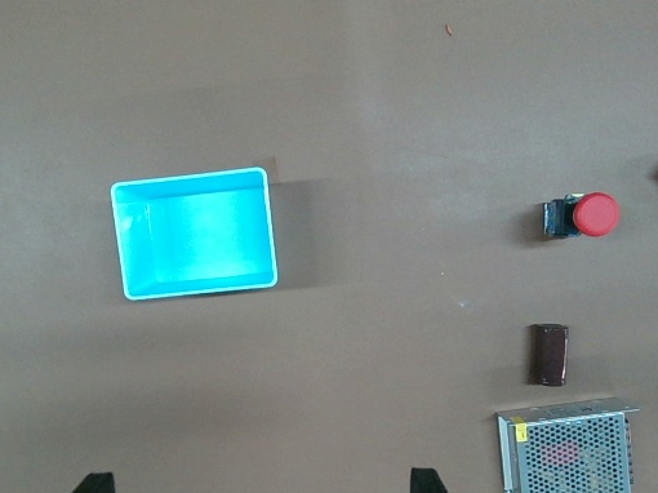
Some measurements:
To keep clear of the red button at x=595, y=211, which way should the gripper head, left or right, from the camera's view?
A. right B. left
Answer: B
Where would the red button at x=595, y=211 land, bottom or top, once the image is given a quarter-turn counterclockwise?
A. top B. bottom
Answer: A
